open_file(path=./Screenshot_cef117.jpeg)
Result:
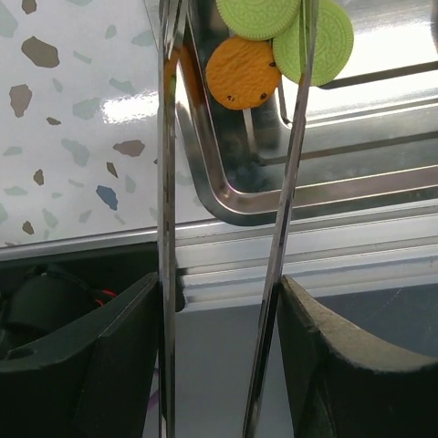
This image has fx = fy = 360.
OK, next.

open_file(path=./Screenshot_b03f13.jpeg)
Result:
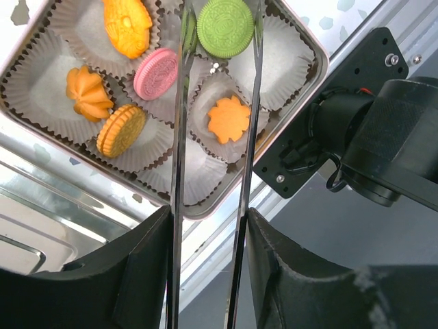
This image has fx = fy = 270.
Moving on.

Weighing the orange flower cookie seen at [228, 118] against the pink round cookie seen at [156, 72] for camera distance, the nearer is the pink round cookie.
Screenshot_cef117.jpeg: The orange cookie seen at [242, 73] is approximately 40 millimetres in width.
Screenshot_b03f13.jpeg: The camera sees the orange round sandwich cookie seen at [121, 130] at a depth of 201 millimetres.
